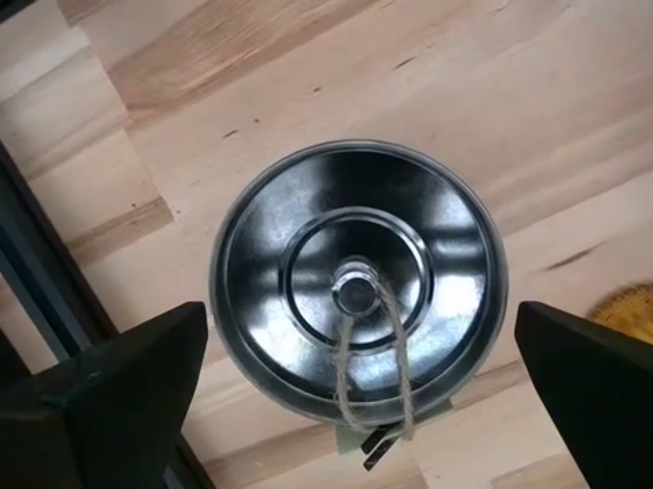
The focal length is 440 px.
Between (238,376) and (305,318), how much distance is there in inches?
4.50

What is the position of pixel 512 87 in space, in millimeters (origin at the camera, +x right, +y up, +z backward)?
(77, 65, -181)

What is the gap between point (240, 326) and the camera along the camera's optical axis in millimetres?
119

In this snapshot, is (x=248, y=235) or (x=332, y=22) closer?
(x=248, y=235)

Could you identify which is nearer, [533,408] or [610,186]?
[610,186]

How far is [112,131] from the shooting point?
0.19 metres

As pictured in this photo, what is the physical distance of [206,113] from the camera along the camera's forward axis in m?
0.19

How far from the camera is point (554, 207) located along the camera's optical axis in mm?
190

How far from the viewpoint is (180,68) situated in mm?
187

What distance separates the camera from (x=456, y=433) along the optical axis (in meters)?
0.21

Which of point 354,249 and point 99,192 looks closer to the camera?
point 354,249

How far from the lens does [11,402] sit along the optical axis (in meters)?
0.06

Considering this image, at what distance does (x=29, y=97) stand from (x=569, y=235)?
24.5cm

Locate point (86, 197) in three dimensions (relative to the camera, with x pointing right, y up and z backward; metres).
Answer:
(-0.110, 0.021, -0.201)

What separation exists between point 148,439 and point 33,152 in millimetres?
174

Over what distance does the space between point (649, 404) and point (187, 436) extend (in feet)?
0.70

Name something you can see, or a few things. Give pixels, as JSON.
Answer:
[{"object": "silver can", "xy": [355, 294]}]

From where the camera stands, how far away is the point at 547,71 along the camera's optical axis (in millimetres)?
179
